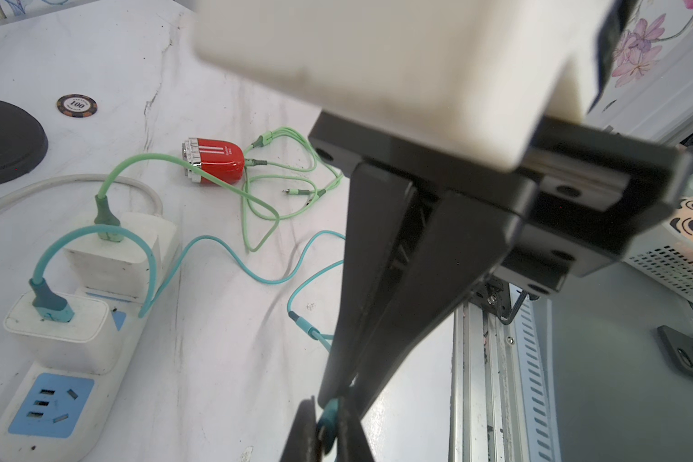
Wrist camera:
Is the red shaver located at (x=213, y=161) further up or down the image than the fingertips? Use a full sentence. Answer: In the image, the red shaver located at (x=213, y=161) appears further up.
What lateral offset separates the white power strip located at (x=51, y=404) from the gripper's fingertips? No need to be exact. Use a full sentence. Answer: The horizontal offset in the image from the tool tip to the white power strip located at (x=51, y=404) is 18 centimeters left.
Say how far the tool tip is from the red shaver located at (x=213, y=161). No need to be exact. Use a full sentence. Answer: The separation between the fingertips and the red shaver located at (x=213, y=161) measures 33 centimeters.
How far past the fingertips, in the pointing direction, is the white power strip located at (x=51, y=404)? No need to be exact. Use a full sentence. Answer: Looking down the gripper's axis, the fingertips are behind the white power strip located at (x=51, y=404) by 7 centimeters.
